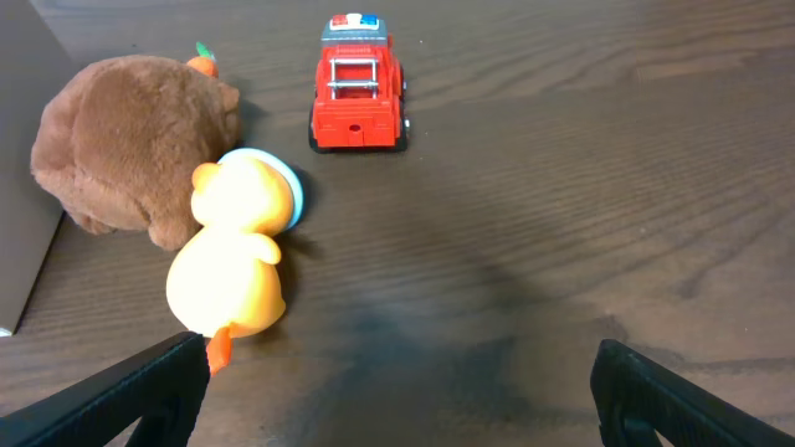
How far to the side of the end effector does the orange duck lie in meters? Answer: It's 0.074m to the left.
My fingers need to get to the brown plush. Left or right, up or down, forward or back, by how much each in meters? Answer: The move is 0.130m to the left, 0.025m up and 0.123m forward.
how far is the red fire truck in front of gripper along the direction its pointing
Give it in meters. Answer: About 0.174m, forward only.
Does the ray from the fingers go within 0.023m of the red fire truck? Answer: no
